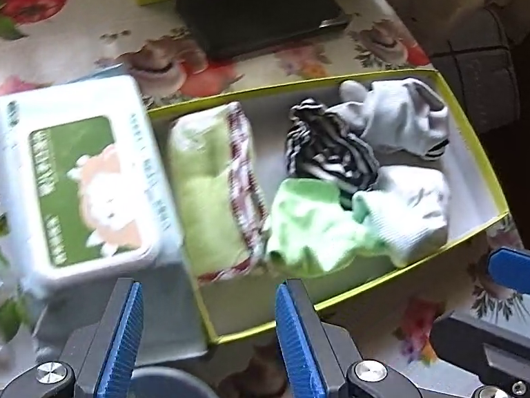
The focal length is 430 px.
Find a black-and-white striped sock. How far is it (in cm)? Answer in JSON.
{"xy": [322, 141], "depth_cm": 29.6}
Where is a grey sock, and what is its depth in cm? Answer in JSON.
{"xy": [401, 110], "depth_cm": 28.3}
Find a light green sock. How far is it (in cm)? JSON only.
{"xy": [305, 224], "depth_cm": 26.9}
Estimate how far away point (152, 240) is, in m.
0.207
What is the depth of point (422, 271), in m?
0.300
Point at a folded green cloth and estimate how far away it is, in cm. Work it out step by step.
Position in the image: (208, 197)
Opposite edges: (202, 111), (237, 276)
Apparent size = sqrt((237 - 202)^2 + (276 - 111)^2) = 169 px
True size ≈ 10.8 cm
Depth = focal length * true size / apparent size = 430 * 10.8 / 169 = 27.5 cm
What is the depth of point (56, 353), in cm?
20.5
